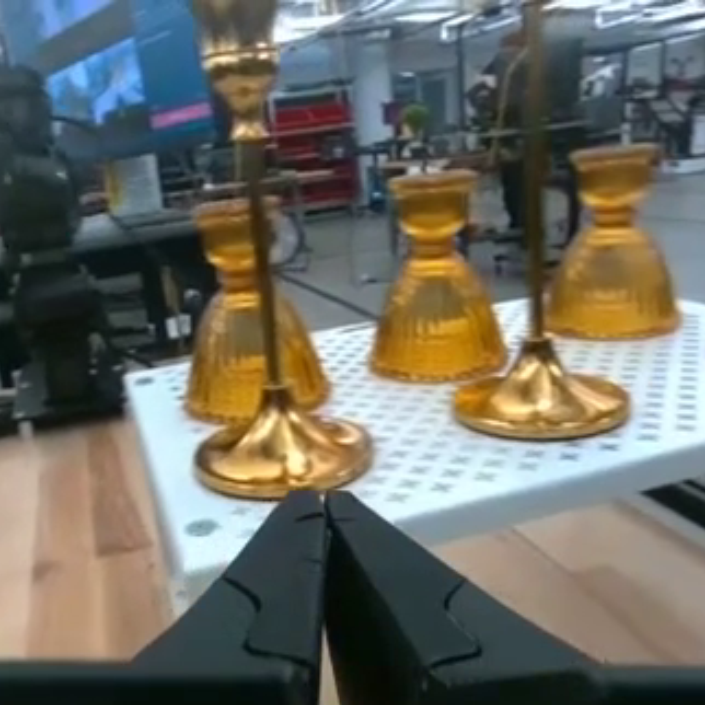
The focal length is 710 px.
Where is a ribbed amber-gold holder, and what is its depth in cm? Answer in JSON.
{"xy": [441, 347], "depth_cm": 33.4}
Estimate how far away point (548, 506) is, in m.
0.231
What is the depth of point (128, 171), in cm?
136.8
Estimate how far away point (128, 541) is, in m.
0.503
